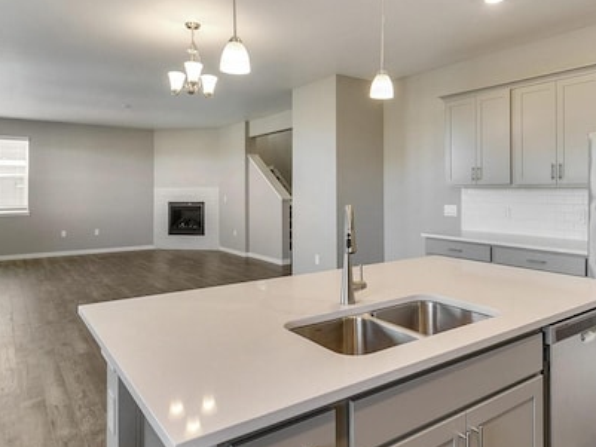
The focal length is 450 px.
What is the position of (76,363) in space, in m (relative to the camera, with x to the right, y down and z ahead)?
(-1.70, 1.06, 3.69)

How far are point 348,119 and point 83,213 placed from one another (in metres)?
6.45

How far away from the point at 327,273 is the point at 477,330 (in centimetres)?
102

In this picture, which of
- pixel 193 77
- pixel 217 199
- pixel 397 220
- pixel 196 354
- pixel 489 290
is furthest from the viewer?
pixel 217 199

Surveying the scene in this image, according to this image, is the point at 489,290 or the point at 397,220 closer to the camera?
the point at 489,290

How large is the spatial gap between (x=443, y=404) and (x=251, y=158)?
7782 mm

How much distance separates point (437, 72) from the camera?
4.75m

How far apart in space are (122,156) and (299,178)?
210 inches

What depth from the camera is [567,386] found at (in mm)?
1695

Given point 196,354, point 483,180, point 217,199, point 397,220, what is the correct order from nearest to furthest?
point 196,354 → point 483,180 → point 397,220 → point 217,199

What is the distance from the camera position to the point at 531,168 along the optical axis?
12.2ft

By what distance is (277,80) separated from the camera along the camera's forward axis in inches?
214

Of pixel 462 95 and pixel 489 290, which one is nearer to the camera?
pixel 489 290

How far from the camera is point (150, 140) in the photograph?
391 inches

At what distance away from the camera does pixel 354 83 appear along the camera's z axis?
5243mm

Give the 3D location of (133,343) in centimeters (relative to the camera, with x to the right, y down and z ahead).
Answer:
(-48, 35, 139)

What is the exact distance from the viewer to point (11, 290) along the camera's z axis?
6.29 metres

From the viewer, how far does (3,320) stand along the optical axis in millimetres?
4916

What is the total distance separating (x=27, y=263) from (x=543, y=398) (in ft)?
28.8

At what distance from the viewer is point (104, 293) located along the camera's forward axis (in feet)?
19.8

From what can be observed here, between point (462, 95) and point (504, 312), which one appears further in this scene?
point (462, 95)

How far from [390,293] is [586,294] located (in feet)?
2.72

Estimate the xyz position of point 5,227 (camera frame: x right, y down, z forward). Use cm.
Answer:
(-534, 5, 863)
